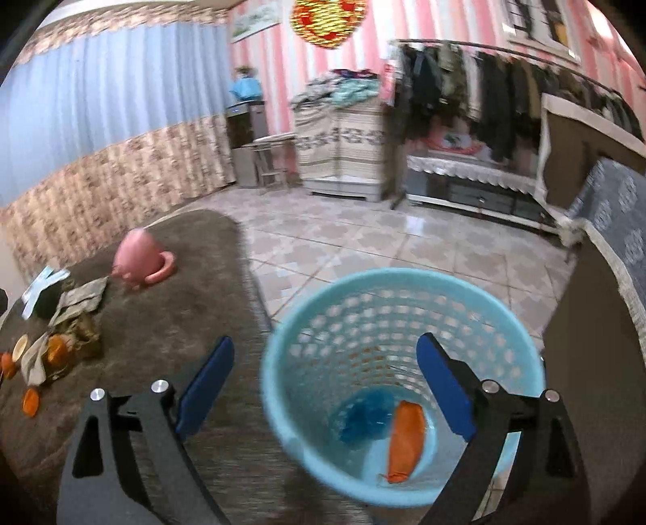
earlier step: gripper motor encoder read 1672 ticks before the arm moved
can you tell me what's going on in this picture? a pair of gripper arms with blue pads is in a room with a light blue basket on a tiled floor, a brown covered surface with a pink watering can and some scraps on it, and a rack of clothes at the back.
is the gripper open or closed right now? it's open
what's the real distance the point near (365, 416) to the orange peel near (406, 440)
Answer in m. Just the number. 0.08
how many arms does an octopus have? an octopus has eight arms.
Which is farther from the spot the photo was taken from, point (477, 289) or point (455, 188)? point (455, 188)
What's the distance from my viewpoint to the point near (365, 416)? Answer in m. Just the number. 0.33
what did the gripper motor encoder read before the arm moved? it read 1672 ticks.
